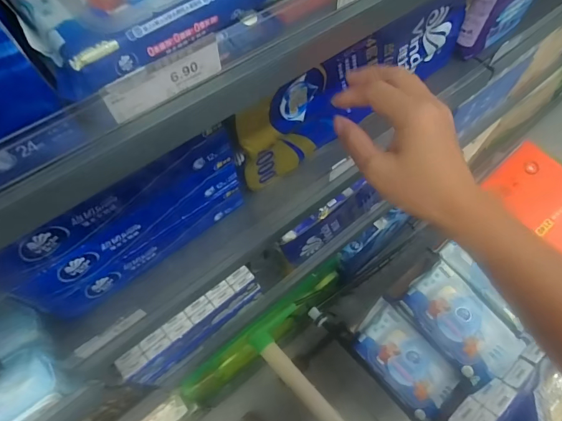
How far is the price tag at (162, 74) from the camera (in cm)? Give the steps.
Edge pixels: (106, 107), (219, 50)
Actual size ≈ 10.2 cm
Apparent size = √((219 − 106)² + (107 − 50)²) = 127 px
Focal length ≈ 380 px
Depth = focal length × actual size ÷ apparent size = 380 × 10.2 ÷ 127 = 30.5 cm
